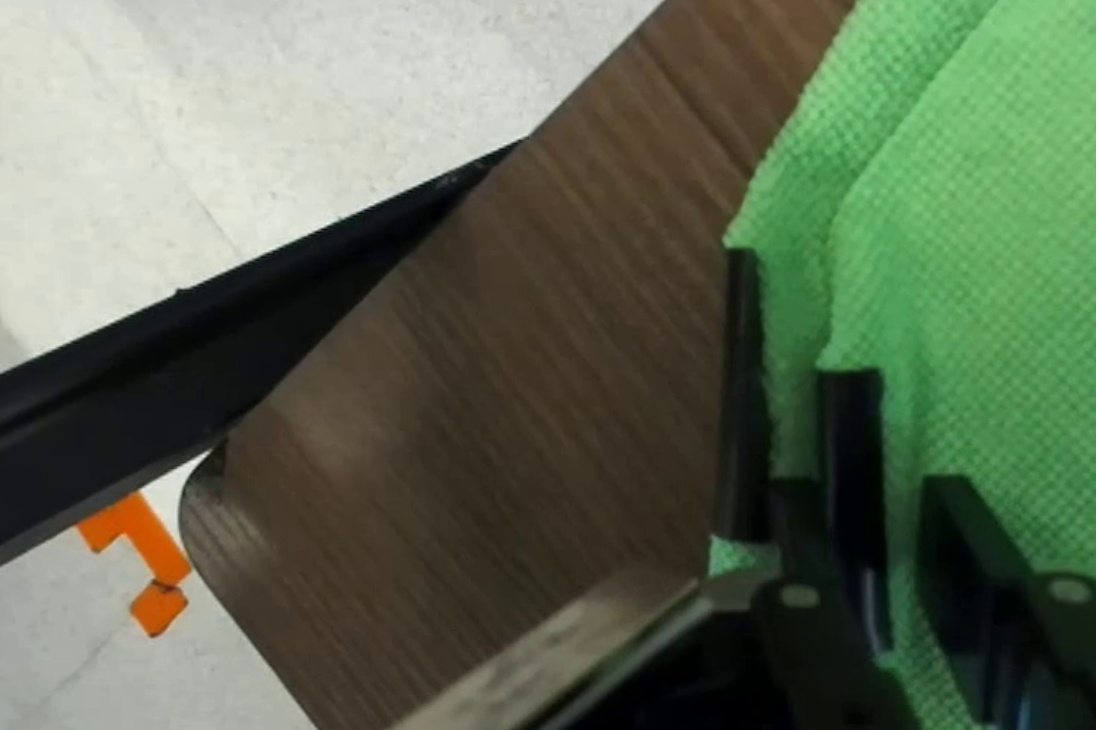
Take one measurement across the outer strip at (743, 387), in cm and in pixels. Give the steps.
Actual size: about 4.8 cm
Opposite edges: (743, 248), (743, 542)
Apparent size = 542 - 248 = 294 px
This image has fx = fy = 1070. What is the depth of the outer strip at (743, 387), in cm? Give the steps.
Distance from the camera = focal length * actual size / apparent size = 1070 * 4.8 / 294 = 17.5 cm
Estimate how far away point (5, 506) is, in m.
0.191
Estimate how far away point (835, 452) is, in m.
0.168
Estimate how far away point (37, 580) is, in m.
1.255
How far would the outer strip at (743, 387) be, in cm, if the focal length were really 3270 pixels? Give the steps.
Distance from the camera = focal length * actual size / apparent size = 3270 * 4.8 / 294 = 53.4 cm
